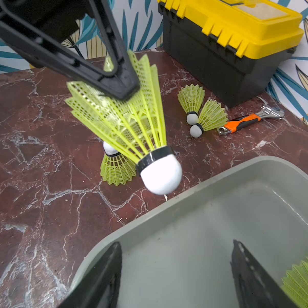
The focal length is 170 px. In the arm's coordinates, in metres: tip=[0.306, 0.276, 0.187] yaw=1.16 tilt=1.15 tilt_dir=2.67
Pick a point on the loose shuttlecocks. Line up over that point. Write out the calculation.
Loose shuttlecocks: at (194, 111)
Where the gripper would land: (158, 281)
Offset right in the picture: about 0.058 m
Offset up in the picture: about 0.288 m
Picture right, in the arm's axes = (cos(yaw), sin(yaw)) = (cos(1.16), sin(1.16)) = (0.399, 0.917)
Picture up, in the arm's axes = (-sin(yaw), cos(yaw)) = (-0.917, 0.399)
Move = offset right * picture right + offset up * picture up = 0.058 * (0.399, 0.917) + 0.288 * (-0.917, 0.399) = (-0.241, 0.168) m
Goal = tip + move = (0.306, 0.276) + (-0.241, 0.168) = (0.065, 0.444) m
Length of the move = sqrt((-0.241)^2 + 0.168^2) = 0.294 m
Lined up before moving (within 0.02 m)? 0.294 >= 0.02, so no
